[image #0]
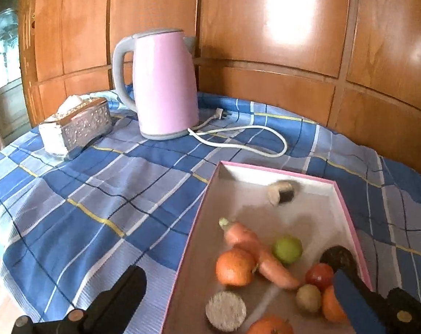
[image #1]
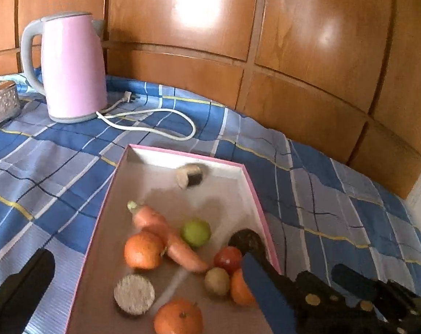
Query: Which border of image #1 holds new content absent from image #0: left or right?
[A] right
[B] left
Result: A
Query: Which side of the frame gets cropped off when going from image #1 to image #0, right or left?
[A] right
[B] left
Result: A
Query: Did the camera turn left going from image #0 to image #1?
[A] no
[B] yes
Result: A
